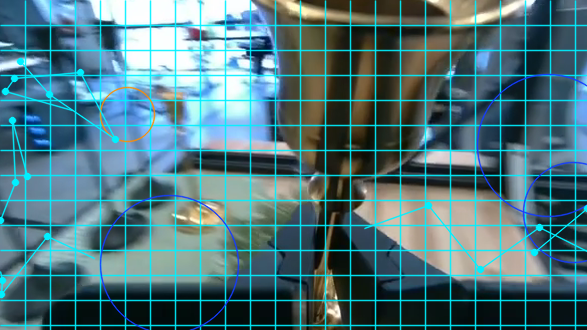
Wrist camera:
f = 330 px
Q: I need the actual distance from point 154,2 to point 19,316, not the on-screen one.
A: 480.9 cm.
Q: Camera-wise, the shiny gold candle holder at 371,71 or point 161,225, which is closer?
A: The shiny gold candle holder at 371,71.
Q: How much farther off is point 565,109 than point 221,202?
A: 107.5 cm.
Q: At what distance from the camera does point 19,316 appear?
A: 29.3 cm.
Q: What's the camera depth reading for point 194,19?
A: 430.7 cm.
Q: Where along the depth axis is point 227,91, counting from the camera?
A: 478.6 cm.
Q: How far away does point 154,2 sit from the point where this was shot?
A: 422.8 cm.
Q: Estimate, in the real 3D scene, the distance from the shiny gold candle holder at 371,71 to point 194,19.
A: 485.7 cm.
